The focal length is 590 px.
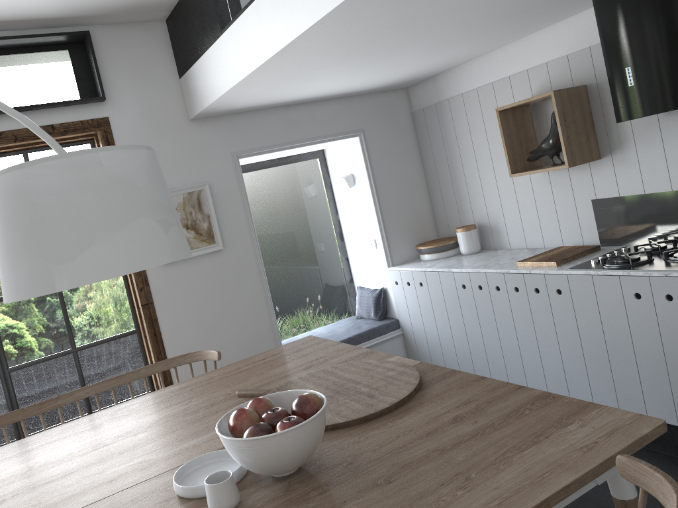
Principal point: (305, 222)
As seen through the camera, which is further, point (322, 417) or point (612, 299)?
point (612, 299)

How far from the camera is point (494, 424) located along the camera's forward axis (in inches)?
63.0

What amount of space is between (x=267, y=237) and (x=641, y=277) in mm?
2835

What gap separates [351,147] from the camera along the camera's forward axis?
477 cm

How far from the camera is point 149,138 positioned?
3888 millimetres

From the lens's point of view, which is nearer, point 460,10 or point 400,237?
point 460,10

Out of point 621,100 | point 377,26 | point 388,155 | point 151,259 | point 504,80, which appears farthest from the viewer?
point 388,155

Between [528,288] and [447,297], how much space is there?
75 cm

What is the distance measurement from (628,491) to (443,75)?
11.6 ft

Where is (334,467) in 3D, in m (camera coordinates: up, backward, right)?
(-0.66, -1.57, 0.08)

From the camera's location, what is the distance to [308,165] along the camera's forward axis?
5096 millimetres

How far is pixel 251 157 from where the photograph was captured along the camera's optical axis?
13.9ft

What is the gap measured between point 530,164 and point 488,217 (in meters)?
0.68

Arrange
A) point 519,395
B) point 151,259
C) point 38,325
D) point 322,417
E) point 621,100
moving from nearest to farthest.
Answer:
point 151,259, point 322,417, point 519,395, point 621,100, point 38,325

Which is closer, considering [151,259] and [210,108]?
[151,259]

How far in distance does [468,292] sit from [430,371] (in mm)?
1908

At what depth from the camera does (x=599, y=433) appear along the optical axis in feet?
4.69

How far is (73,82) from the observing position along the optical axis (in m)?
3.81

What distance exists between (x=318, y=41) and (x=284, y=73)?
544mm

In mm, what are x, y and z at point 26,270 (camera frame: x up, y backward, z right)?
(-103, -1254, -596)

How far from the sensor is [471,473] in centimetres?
138

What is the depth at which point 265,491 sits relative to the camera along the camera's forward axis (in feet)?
5.01

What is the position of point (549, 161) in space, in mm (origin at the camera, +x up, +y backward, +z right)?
(398, -3813, 1593)
